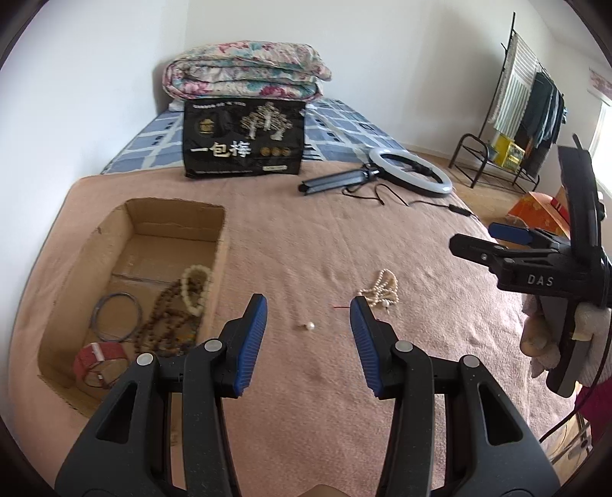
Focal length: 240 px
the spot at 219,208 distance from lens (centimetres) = 27
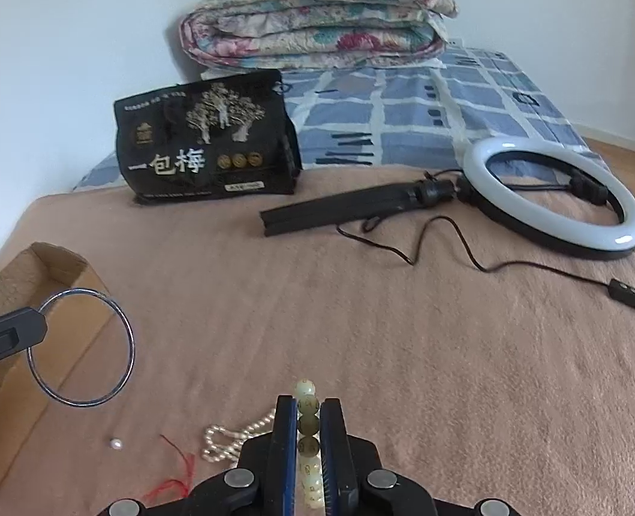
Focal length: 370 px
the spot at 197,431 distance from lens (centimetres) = 24
